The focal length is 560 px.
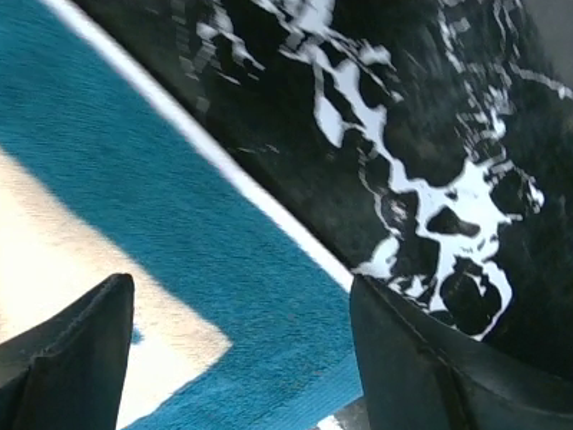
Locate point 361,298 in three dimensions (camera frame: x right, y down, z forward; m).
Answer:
(0.018, 0.021, 0.139)

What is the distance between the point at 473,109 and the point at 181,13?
0.09m

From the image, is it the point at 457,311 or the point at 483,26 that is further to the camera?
the point at 457,311

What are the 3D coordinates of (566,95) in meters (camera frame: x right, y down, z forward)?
(0.083, -0.036, 0.172)

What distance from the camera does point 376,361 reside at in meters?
0.12

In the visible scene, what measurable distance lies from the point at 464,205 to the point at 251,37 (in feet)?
0.29

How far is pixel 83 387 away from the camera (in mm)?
100

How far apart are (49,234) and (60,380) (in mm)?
114

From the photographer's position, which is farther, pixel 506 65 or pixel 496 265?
pixel 496 265

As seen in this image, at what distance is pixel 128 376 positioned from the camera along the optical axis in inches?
8.50

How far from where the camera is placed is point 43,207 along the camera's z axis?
0.19m

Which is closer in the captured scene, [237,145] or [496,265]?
[237,145]

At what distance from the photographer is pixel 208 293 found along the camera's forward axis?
201mm

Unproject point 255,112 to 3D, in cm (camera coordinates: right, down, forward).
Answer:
(-1.0, -3.1, 17.3)

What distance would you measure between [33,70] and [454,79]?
0.416 ft

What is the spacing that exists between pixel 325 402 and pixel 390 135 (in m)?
0.11

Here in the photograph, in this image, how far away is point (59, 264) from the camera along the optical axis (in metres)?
0.20

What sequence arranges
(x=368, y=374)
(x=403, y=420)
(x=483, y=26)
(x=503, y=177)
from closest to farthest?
(x=403, y=420)
(x=368, y=374)
(x=483, y=26)
(x=503, y=177)

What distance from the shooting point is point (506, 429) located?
0.06 meters

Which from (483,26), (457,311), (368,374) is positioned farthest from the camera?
(457,311)

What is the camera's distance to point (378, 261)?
0.20 metres

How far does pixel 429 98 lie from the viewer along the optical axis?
0.564 ft

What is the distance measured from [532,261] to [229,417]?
0.13 m
